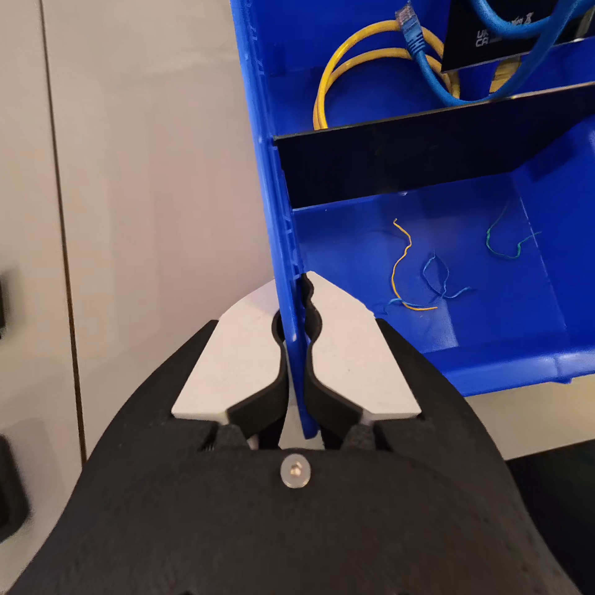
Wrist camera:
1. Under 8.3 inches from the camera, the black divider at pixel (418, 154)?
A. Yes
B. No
A
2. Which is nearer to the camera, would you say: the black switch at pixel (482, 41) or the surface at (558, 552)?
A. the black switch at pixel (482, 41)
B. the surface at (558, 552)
A
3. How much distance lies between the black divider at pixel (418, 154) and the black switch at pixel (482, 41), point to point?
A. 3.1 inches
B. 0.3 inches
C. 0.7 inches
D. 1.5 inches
A
